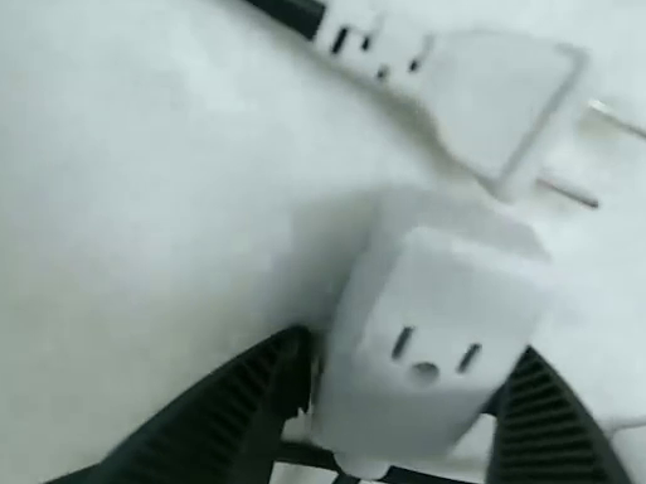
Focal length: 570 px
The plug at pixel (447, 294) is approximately 1.3 inches in width.
